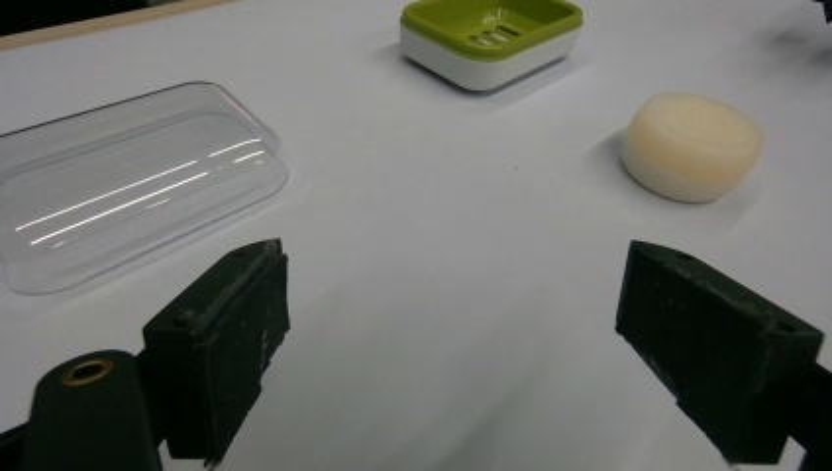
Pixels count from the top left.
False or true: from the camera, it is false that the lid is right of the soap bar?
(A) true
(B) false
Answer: (A) true
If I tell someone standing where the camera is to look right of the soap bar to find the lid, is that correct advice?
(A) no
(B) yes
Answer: (A) no
